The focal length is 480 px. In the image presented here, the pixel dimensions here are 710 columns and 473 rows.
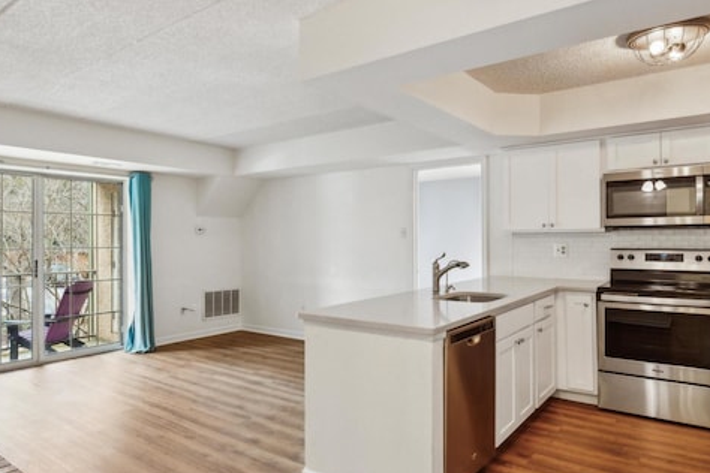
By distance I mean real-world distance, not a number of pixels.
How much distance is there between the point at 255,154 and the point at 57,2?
367cm

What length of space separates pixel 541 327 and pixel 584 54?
74.8 inches

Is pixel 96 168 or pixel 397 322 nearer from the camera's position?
pixel 397 322

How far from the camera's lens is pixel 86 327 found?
18.5 feet

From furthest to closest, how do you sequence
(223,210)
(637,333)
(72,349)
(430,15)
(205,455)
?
(223,210)
(72,349)
(637,333)
(205,455)
(430,15)

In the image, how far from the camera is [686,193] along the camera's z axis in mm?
3589

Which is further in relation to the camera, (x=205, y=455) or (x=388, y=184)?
(x=388, y=184)

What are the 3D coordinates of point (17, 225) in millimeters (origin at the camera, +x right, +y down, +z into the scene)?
(-3617, -120, 5027)

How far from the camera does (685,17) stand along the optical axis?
6.28ft

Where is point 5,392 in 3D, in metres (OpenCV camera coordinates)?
(-3.08, 1.38, 4.14)

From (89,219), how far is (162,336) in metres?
1.72

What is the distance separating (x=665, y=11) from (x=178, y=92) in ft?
10.4

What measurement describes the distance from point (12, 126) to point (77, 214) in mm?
1684

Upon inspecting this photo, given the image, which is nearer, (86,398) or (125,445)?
(125,445)

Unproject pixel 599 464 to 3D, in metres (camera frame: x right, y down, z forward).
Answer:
(1.41, 1.31, 2.81)

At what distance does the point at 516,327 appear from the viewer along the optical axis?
122 inches

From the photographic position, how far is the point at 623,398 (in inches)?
142

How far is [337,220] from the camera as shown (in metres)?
6.15

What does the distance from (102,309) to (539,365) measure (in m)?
5.00

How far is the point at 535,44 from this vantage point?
214 cm

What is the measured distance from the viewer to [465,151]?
4845mm

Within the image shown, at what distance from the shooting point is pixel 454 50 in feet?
7.10

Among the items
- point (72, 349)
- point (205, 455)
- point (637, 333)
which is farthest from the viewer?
point (72, 349)
